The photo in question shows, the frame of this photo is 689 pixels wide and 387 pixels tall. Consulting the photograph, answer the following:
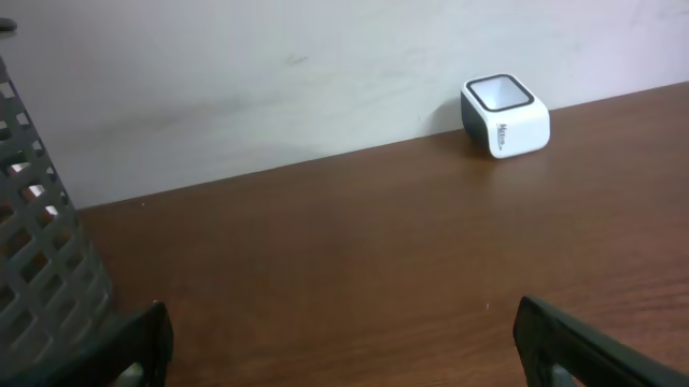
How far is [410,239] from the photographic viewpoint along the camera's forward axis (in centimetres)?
39.3

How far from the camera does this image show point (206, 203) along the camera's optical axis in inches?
22.47

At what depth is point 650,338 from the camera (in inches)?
9.66

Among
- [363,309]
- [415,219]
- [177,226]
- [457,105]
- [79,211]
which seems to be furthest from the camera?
[79,211]

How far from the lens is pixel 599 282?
0.293 m

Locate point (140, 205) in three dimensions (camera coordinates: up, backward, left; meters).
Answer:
(-0.020, -0.614, 0.364)

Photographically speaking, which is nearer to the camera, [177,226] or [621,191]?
[621,191]

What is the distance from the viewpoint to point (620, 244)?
1.065 ft

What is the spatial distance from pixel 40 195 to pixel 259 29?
0.380 m

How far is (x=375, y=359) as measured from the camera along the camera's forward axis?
272 millimetres

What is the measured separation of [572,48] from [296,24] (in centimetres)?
45.1

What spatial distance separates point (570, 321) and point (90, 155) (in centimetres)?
74.2

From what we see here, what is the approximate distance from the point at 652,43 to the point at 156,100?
828mm

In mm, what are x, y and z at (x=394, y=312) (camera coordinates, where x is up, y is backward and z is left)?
(-105, -309, -43)

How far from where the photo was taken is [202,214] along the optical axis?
21.25 inches

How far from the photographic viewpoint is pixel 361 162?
58.9 centimetres

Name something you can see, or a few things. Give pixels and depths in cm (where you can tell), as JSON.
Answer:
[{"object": "dark grey mesh basket", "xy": [44, 290]}, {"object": "white barcode scanner", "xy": [504, 114], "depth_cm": 48.3}]

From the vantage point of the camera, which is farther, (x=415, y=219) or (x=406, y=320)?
(x=415, y=219)
